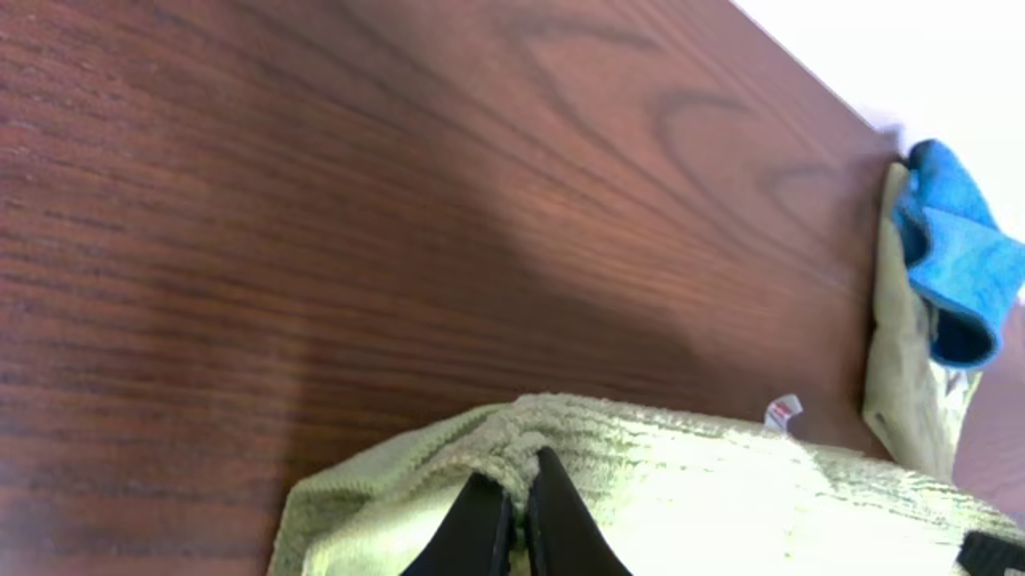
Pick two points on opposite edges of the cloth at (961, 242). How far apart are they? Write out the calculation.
Real size: about 17.9 cm
Edge pixels: (935, 142), (991, 357)
Size in pixels = sqrt((991 - 935)^2 + (357 - 142)^2) = 222 px
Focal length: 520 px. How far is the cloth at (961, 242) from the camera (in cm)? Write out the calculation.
Distance from the camera = focal length * real size / size in pixels = 520 * 17.9 / 222 = 41.9 cm
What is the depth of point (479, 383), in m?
0.18
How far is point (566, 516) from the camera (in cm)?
6.7
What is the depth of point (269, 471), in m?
0.14
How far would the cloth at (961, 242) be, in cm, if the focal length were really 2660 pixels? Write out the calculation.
Distance from the camera = focal length * real size / size in pixels = 2660 * 17.9 / 222 = 214.5 cm
